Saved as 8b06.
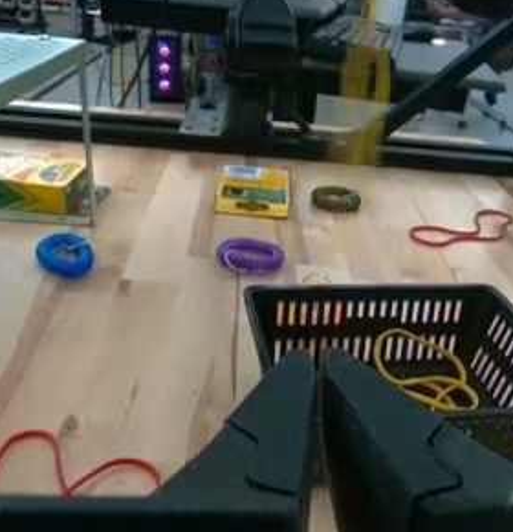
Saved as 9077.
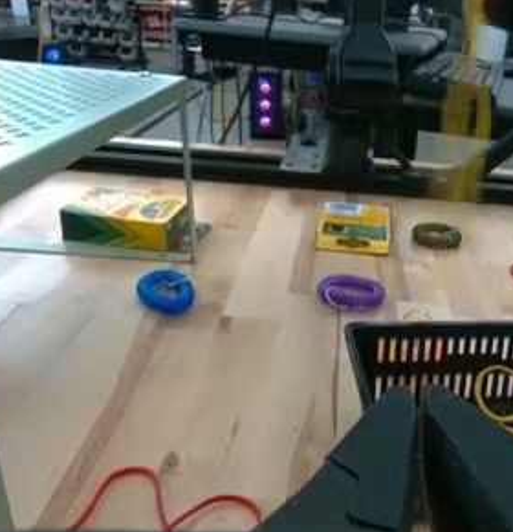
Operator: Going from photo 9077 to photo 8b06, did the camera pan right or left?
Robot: right
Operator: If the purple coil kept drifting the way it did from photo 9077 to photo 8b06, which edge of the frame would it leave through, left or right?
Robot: left
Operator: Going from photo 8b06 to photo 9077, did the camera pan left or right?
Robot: left
